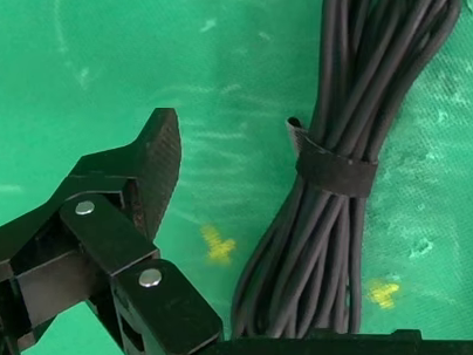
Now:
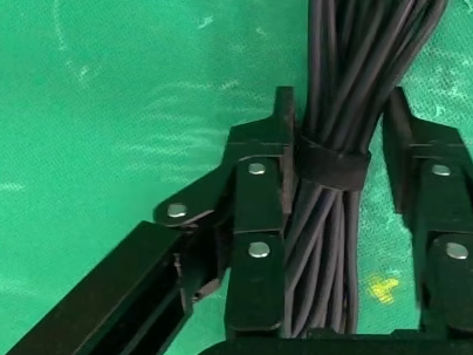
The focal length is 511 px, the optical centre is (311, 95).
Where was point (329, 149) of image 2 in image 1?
[338, 155]
